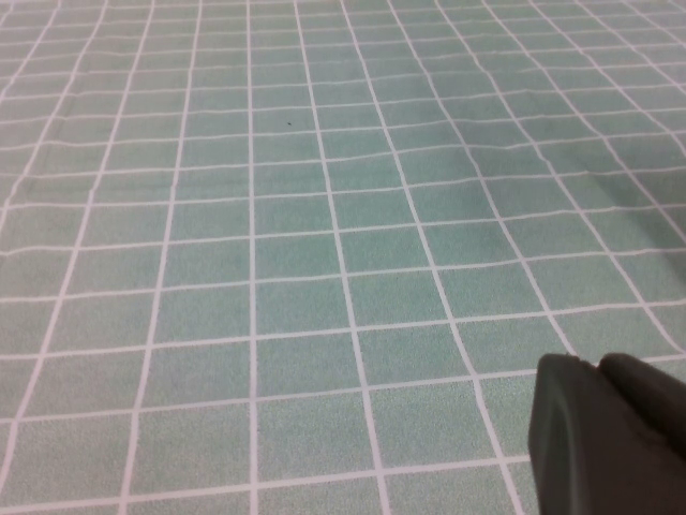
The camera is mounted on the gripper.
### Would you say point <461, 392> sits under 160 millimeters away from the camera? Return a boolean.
false

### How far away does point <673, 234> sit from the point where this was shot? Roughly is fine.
374 millimeters

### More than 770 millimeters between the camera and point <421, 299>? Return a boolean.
false

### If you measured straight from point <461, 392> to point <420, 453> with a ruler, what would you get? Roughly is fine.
38 millimeters

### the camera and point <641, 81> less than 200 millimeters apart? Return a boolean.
false

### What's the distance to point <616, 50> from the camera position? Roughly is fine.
565 millimeters

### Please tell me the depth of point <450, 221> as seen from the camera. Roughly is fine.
392 millimeters

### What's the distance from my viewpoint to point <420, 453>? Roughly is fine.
275 millimeters

